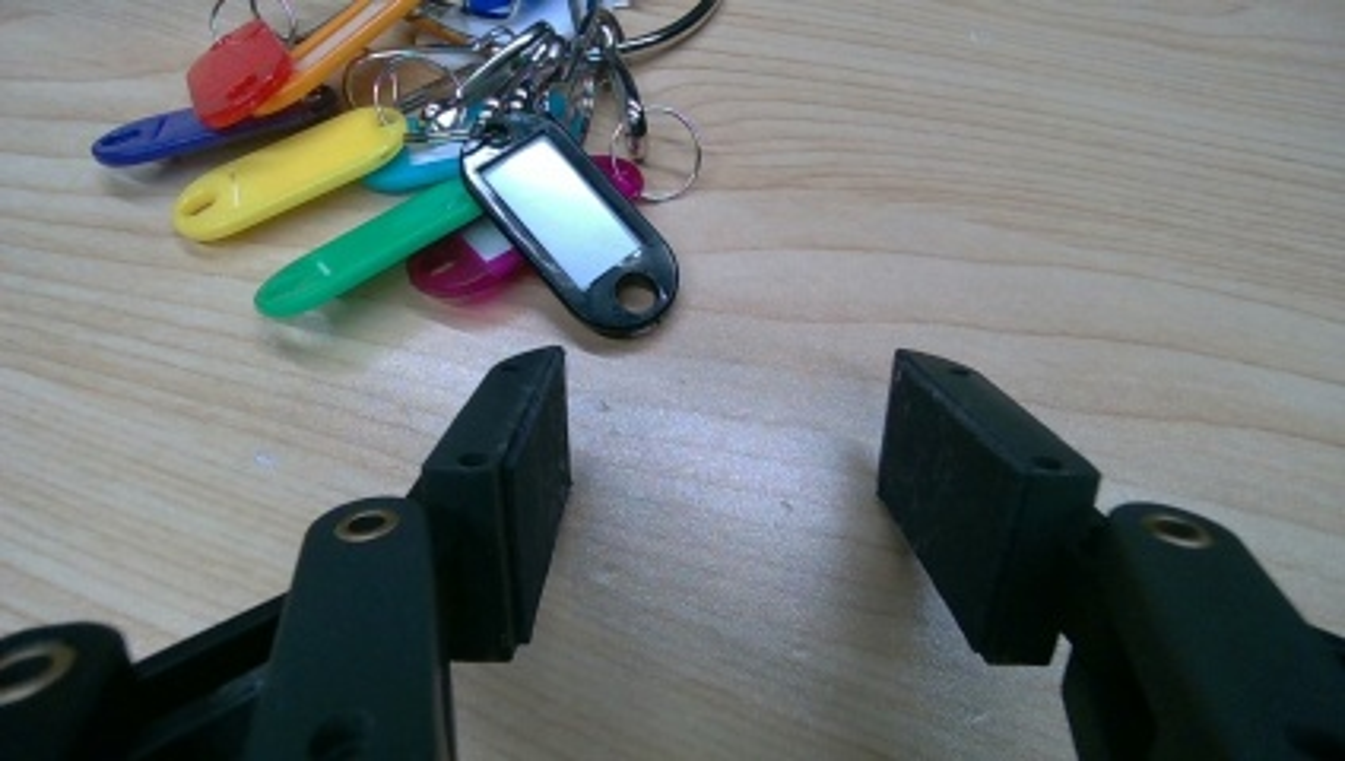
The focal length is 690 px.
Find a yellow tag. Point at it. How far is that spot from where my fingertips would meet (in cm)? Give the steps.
Where the fingertips would meet: pixel (725, 433), depth ≈ 11.2 cm
Yellow tag: pixel (318, 160), depth ≈ 13.2 cm
Forward = object depth − fingertip depth = 13.2 − 11.2 = 2.0 cm
Right of the fingertips ≈ -7.7 cm
Down from the fingertips ≈ -5.1 cm
Straight-line distance = √(forward² + right² + down²) = √(2.0² + (-7.7)² + (-5.1)²) = 9.4 cm
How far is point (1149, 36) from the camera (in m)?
0.168
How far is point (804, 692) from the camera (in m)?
0.096
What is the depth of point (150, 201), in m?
0.137
